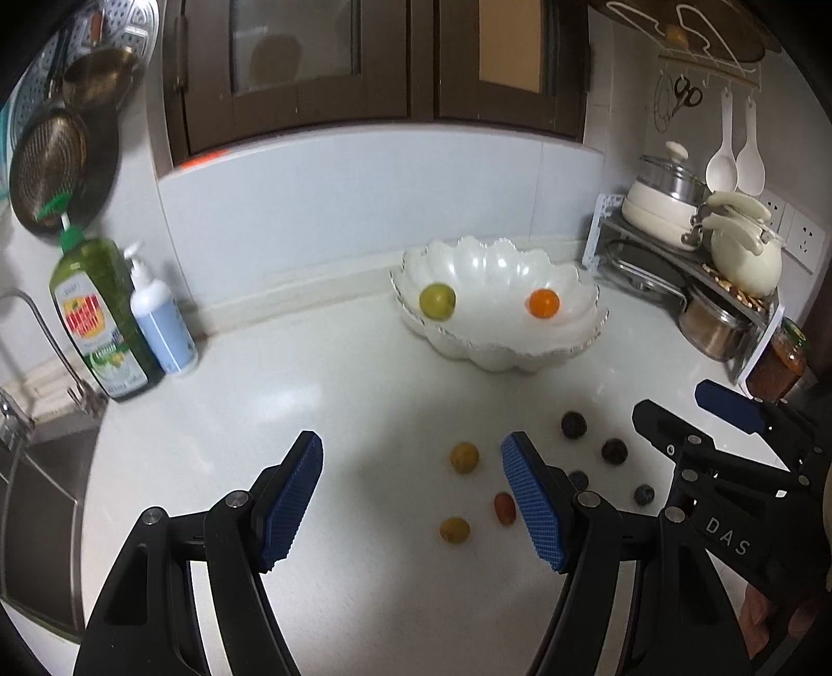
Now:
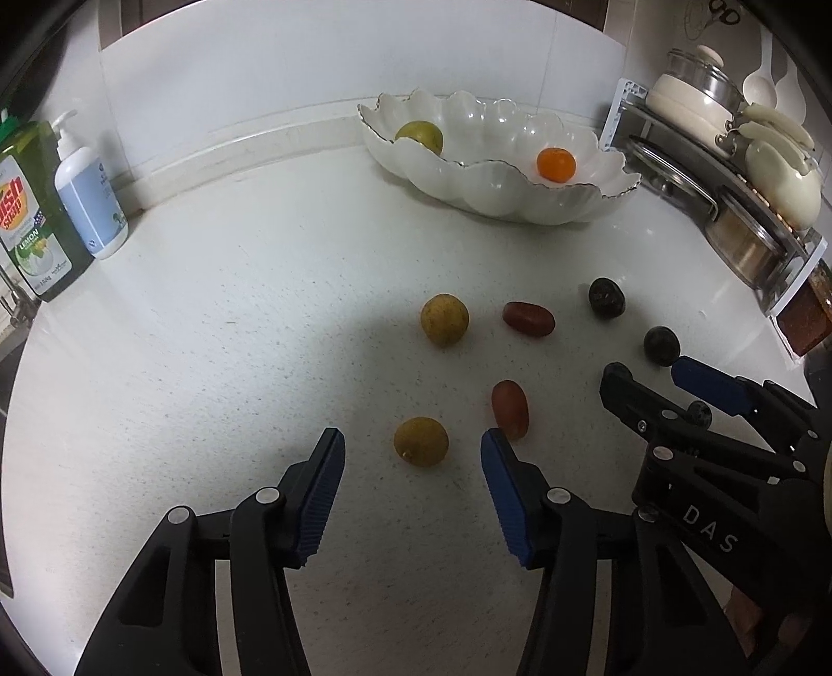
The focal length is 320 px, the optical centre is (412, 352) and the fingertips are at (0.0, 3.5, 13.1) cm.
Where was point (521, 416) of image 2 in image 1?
[511, 512]
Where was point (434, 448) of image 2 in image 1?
[461, 534]
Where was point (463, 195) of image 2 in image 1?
[472, 361]
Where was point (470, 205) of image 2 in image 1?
[478, 364]
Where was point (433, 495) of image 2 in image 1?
[456, 563]
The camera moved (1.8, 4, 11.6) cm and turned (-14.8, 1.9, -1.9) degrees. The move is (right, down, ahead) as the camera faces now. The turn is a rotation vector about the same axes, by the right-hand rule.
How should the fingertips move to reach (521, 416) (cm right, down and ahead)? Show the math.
In image 1: (511, 512)
Lens distortion: too large to triangulate
Estimated depth ≈ 14.3 cm
Right of the camera ≈ 5.2 cm
Down from the camera ≈ 3.0 cm
From the fingertips = (right, down, depth) - fingertips = (5.2, 3.0, 14.3) - (0.0, 3.5, 13.1) = (5.2, -0.5, 1.2) cm
If I closed now, would that point be between the fingertips? no
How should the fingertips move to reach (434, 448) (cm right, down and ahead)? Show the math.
In image 1: (461, 534)
Lens distortion: too large to triangulate
Estimated depth ≈ 13.0 cm
Right of the camera = (x - centre x) · depth / focal length = (434 - 412) · 13.0 / 320 = 0.9 cm
Down from the camera = (y - centre y) · depth / focal length = (448 - 352) · 13.0 / 320 = 3.9 cm
From the fingertips = (right, down, depth) - fingertips = (0.9, 3.9, 13.0) - (0.0, 3.5, 13.1) = (0.9, 0.4, -0.1) cm
If I closed now, would that point be between the fingertips? yes
